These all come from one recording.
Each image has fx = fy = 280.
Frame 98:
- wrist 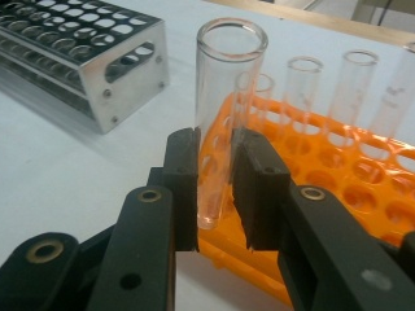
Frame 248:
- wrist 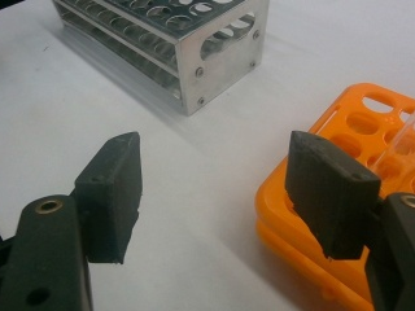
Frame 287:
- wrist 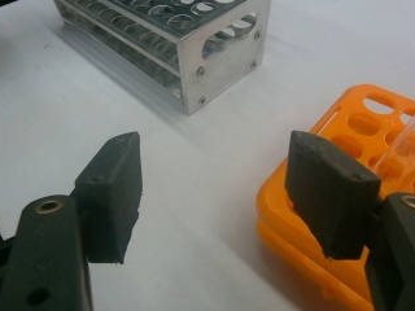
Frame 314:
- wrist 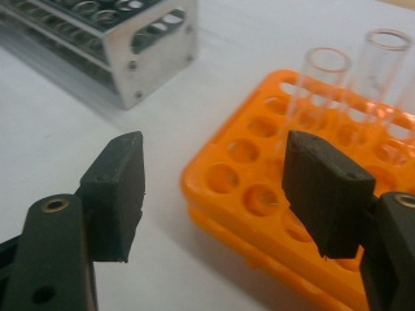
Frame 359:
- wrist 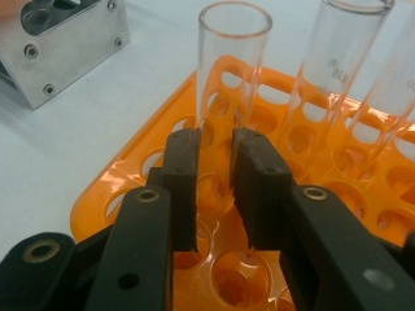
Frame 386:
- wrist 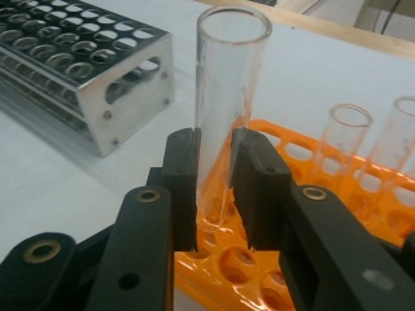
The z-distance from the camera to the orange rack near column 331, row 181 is 17.3 centimeters.
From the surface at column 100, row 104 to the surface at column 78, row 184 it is 6.9 centimeters.
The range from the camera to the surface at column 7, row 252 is 18.7 centimeters.
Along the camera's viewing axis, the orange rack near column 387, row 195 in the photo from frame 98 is 16.5 centimeters out.
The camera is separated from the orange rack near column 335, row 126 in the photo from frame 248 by 16.9 centimeters.
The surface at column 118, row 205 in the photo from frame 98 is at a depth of 21.6 centimeters.
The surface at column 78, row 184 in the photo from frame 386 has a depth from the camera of 22.5 centimeters.
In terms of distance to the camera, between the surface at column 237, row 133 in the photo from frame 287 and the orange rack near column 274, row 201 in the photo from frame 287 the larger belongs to the surface at column 237, row 133 in the photo from frame 287.
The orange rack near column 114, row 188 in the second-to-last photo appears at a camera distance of 10.7 centimeters.
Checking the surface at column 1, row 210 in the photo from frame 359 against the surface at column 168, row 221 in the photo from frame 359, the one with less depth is the surface at column 168, row 221 in the photo from frame 359.
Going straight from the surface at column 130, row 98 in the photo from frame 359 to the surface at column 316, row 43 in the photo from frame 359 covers 15.3 centimeters.
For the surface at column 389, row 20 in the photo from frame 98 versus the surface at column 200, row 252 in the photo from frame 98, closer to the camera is the surface at column 200, row 252 in the photo from frame 98.
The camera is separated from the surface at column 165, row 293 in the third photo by 16.5 centimeters.
